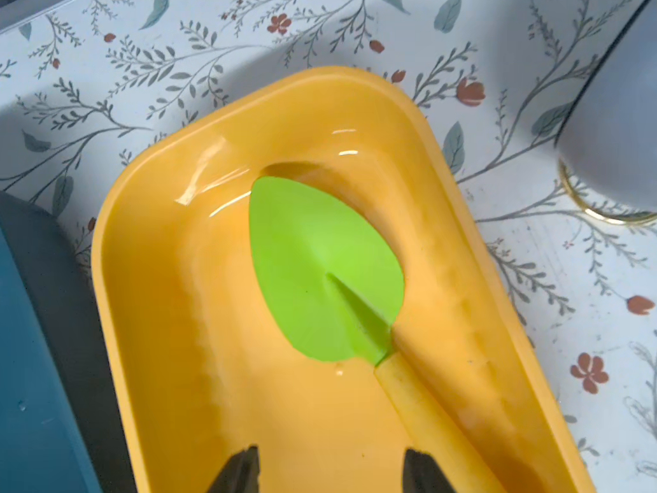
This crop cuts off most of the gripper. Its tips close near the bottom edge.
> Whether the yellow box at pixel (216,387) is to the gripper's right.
nope
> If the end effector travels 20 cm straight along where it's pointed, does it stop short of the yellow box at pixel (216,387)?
nope
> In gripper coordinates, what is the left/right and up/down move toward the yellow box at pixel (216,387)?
left by 6.7 cm; down by 8.8 cm
